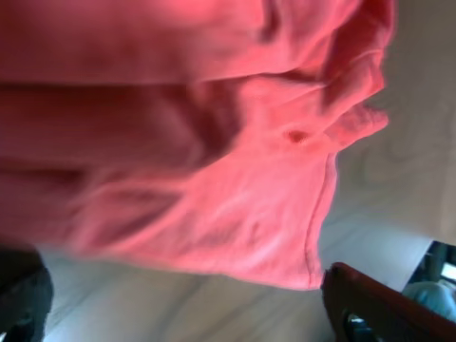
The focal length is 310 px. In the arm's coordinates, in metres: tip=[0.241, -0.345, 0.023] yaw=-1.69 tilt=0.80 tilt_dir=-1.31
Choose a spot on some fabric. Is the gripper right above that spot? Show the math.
Fabric: at (122, 129)
Going straight down, the gripper lands at: (127, 247)
Gap right in the image ≈ -0.001 m
Gap up in the image ≈ 0.044 m
Image right, in the arm's axes = (cos(yaw), sin(yaw)) = (cos(-1.69), sin(-1.69)) = (-0.119, -0.993)
Image up, in the arm's axes = (-sin(yaw), cos(yaw)) = (0.993, -0.119)
Move = gap right · image right + gap up · image up = -0.001 · (-0.119, -0.993) + 0.044 · (0.993, -0.119) = (0.044, -0.004) m
New position = tip + move = (0.241, -0.345) + (0.044, -0.004) = (0.285, -0.349) m
Distance to move = √(0.044² + (-0.004)²) = 0.044 m
Lined up (within 0.02 m)? 0.044 ≥ 0.02, so no
